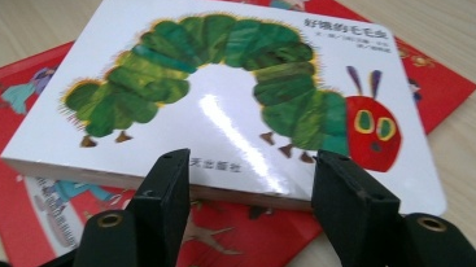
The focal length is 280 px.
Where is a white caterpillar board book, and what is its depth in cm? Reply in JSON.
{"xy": [253, 84], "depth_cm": 14.0}
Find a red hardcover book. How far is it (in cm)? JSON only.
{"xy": [441, 88], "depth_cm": 16.5}
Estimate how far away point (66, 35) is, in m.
0.192
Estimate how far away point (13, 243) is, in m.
0.109
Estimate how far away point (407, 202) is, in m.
0.112
